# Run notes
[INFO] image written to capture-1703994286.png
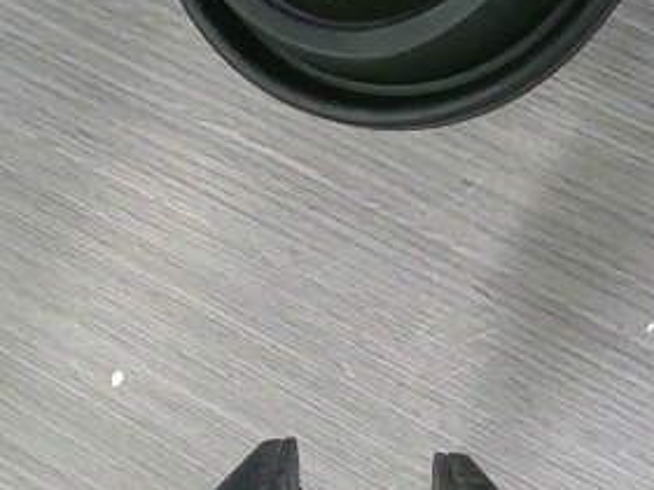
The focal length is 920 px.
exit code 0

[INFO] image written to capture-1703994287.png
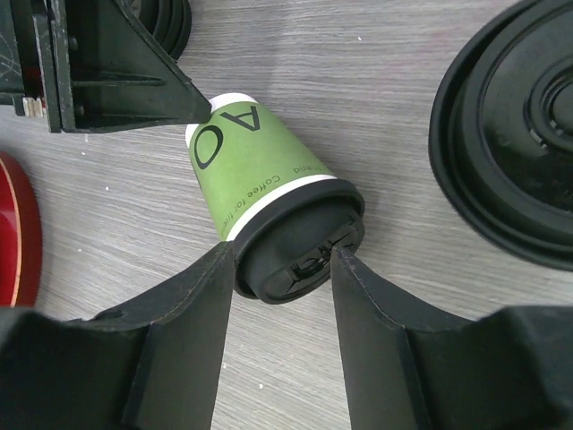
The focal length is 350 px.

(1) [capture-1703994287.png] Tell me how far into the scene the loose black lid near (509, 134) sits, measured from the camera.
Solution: 10.0 centimeters
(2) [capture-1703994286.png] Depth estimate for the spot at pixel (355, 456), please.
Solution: 28.6 centimeters
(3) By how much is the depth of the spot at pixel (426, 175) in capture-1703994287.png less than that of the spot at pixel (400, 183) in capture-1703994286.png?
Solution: 5.1 centimeters
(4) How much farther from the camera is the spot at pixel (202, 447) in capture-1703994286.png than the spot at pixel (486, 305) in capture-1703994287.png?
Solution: 9.9 centimeters
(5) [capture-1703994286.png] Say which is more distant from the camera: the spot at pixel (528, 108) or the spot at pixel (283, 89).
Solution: the spot at pixel (528, 108)
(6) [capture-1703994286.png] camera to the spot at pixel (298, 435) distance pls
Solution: 29.1 centimeters
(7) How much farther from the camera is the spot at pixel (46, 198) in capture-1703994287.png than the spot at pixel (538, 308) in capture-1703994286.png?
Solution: 13.0 centimeters
